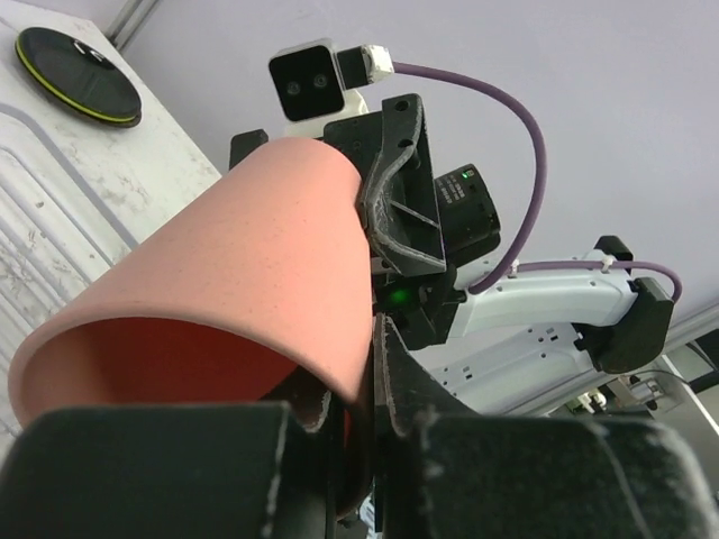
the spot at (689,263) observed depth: 71 centimetres
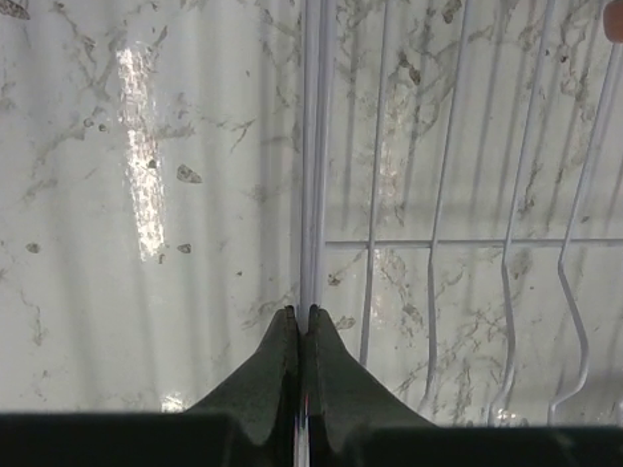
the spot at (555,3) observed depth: 21 centimetres
